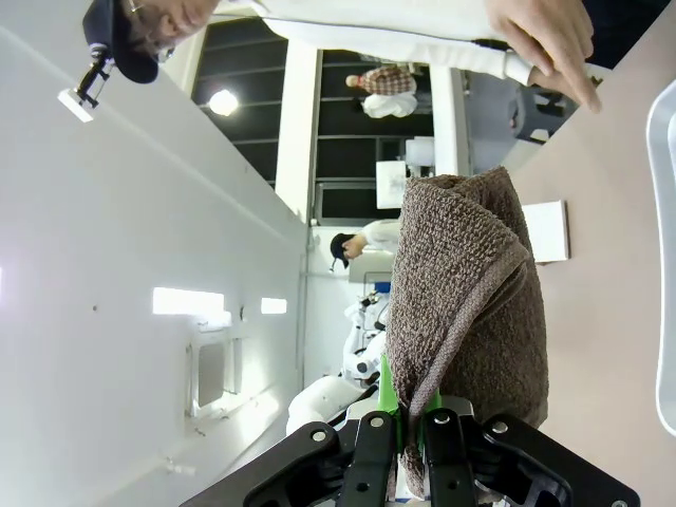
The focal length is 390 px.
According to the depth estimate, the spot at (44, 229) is 1.38 metres from the camera.
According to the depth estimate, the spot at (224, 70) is 6.61 metres from the camera.
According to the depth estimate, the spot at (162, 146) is 2.33 metres from the camera.
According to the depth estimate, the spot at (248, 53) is 6.60 metres from the camera.
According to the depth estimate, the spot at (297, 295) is 5.93 metres from the camera.
